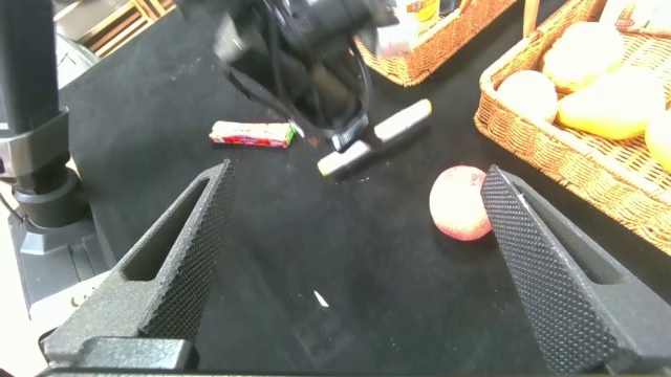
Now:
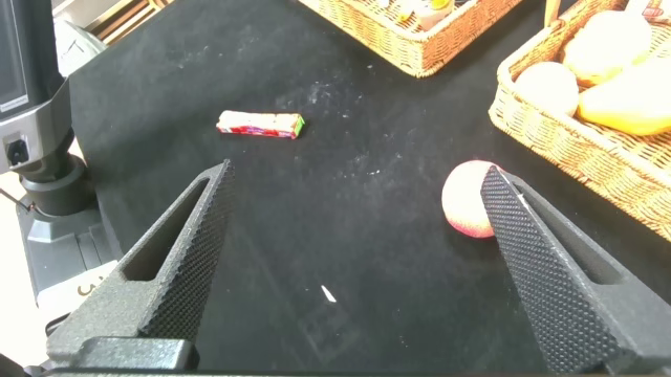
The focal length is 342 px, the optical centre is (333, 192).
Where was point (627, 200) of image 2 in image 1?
[605, 201]
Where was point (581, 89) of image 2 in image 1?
[560, 96]
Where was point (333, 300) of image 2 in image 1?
[326, 304]
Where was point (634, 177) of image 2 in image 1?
[610, 179]
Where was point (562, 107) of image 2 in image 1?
[542, 113]
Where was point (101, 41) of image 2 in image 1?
[93, 53]
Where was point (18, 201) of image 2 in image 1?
[10, 214]
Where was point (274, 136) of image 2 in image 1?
[266, 145]
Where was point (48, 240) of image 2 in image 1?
[41, 252]
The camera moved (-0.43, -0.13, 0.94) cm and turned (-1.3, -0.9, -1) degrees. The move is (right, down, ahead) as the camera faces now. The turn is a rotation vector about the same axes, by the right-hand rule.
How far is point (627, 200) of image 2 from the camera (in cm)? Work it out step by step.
Same point in image 1: (605, 201)
Lens distortion: small
With the camera's turn undone = (605, 201) rotated by (1.3, 0.9, 1) degrees = (614, 198)
Disparity in x = 614 - 627 = -13 px
Pixels from centre = 614 - 333 = 281 px
Depth = (focal length × move right - pixels from centre × move ahead) / disparity = (342 × (-0.43) - 281 × 0.94) / (-13) = (-147.06 - 264.14) / (-13) = -411.2 / (-13) = 31.6 cm
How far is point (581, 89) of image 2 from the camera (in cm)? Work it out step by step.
Same point in image 1: (560, 96)
Lens distortion: small
With the camera's turn undone = (560, 96) rotated by (1.3, 0.9, 1) degrees = (571, 91)
Disparity in x = 571 - 581 = -10 px
Pixels from centre = 571 - 333 = 238 px
Depth = (focal length × move right - pixels from centre × move ahead) / disparity = (342 × (-0.43) - 238 × 0.94) / (-10) = (-147.06 - 223.72) / (-10) = -370.78 / (-10) = 37.1 cm
